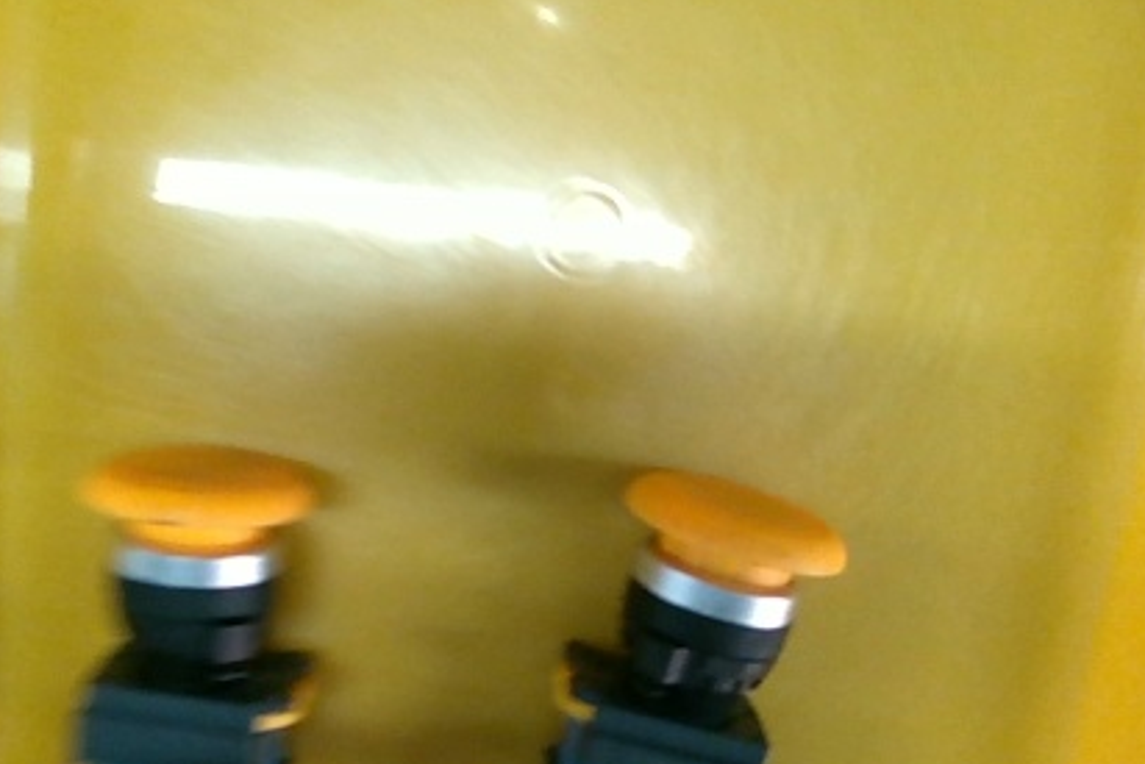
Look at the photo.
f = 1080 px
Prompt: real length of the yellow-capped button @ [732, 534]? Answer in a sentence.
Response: The longest visible dimension of the yellow-capped button @ [732, 534] is 3.8 centimeters.

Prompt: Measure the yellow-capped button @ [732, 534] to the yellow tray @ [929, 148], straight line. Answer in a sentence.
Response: From the yellow-capped button @ [732, 534] to the yellow tray @ [929, 148] it is 8.1 centimeters.

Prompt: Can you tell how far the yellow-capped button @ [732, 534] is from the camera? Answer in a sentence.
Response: The yellow-capped button @ [732, 534] sits 18.2 centimeters from the camera.

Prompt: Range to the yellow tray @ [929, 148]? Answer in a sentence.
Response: The yellow tray @ [929, 148] sits 19.5 centimeters from the camera.

